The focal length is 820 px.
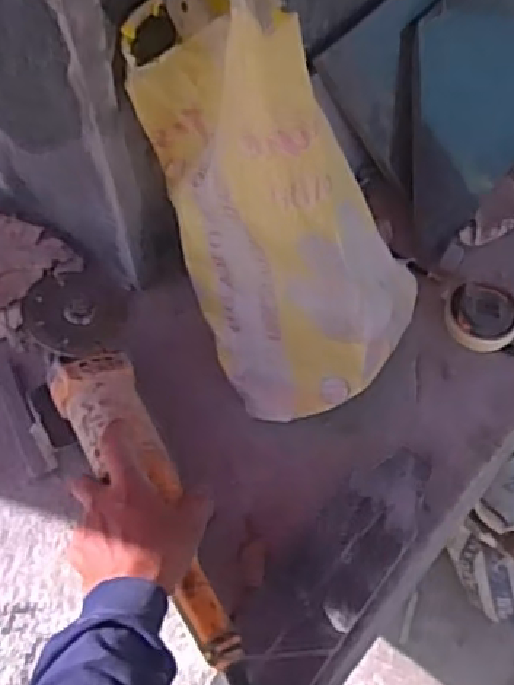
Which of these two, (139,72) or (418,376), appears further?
(418,376)

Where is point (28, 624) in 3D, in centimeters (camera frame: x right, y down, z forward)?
(-19.8, 24.8, 75.3)

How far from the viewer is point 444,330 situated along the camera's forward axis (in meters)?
0.87

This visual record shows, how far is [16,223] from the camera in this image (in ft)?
3.08

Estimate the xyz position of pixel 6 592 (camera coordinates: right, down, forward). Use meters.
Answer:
(-0.219, 0.222, 0.762)

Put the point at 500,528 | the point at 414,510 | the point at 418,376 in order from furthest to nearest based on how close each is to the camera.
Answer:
the point at 500,528
the point at 418,376
the point at 414,510

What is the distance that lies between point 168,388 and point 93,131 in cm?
26.3

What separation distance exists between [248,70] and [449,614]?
112.5 cm

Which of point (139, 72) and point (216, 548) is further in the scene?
point (216, 548)

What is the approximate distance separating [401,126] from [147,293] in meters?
0.35

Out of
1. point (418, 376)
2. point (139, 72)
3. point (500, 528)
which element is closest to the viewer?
point (139, 72)

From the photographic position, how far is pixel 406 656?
142.6 cm

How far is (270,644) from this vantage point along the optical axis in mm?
695

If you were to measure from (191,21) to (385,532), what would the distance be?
0.48m

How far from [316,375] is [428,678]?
0.88 meters

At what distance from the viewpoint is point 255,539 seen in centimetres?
76.8

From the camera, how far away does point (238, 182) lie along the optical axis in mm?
676

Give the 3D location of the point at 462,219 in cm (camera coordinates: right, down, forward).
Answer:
(24.1, -14.4, 93.7)

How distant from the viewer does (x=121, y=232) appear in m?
0.83

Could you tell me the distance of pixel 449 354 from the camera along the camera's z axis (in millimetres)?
856

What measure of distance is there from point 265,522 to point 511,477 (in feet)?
1.84

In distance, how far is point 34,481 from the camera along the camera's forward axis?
81.4 cm

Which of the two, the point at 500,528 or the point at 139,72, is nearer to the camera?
the point at 139,72
